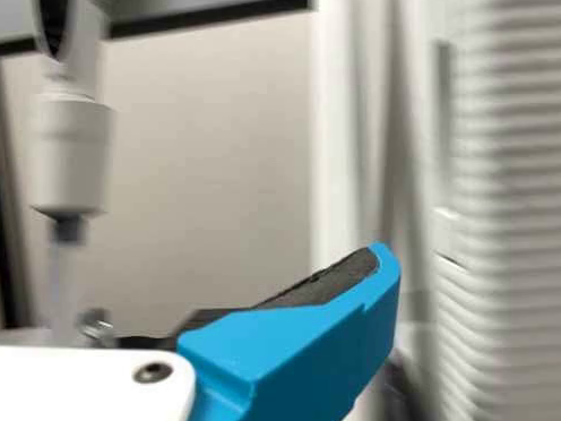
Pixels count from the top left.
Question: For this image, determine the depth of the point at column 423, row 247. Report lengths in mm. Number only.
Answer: 241

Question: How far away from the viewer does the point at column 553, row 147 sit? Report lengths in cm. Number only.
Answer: 17.3

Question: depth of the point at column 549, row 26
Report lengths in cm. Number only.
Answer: 16.7

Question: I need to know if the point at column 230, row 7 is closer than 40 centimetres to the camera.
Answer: Yep

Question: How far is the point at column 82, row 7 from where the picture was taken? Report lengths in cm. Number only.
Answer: 25.2

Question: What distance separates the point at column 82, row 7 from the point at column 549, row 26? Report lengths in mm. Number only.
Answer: 213

